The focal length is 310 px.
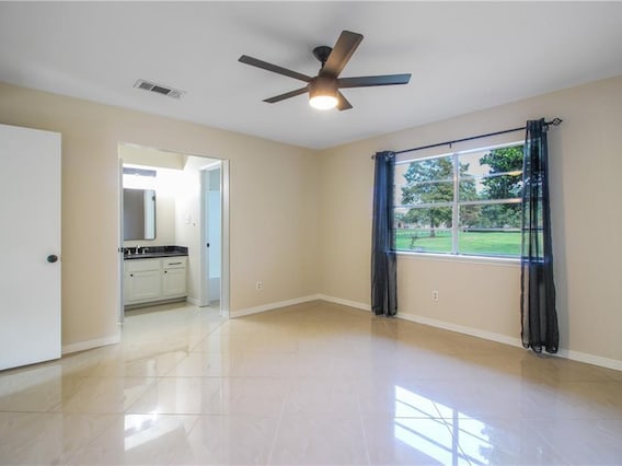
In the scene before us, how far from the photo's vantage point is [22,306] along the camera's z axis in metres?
2.76

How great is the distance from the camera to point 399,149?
166 inches

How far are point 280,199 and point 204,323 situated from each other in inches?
81.7

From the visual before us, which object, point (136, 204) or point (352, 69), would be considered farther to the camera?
point (136, 204)

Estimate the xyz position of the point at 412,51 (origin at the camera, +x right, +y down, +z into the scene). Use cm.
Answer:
(75, -133, 230)

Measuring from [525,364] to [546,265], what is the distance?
937mm

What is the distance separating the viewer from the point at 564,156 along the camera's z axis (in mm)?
2917

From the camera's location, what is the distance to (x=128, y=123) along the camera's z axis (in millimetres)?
3427

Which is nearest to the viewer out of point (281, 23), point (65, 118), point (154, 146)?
point (281, 23)

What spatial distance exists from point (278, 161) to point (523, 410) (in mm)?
4061

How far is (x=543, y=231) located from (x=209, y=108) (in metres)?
3.58

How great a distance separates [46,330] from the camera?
286cm

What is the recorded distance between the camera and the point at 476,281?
11.5 ft

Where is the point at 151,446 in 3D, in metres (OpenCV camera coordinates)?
(-0.91, 1.22, 1.81)

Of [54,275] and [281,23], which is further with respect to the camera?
[54,275]

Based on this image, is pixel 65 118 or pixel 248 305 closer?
pixel 65 118

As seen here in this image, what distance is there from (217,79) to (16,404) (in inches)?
112

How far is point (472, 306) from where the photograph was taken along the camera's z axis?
355 cm

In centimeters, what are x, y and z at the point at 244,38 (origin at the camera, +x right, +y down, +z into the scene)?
(-45, -133, 216)

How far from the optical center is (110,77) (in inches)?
106

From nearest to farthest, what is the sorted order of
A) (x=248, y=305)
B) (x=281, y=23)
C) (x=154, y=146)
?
(x=281, y=23) → (x=154, y=146) → (x=248, y=305)

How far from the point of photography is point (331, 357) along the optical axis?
3.01 metres

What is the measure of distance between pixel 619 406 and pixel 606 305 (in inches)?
36.6
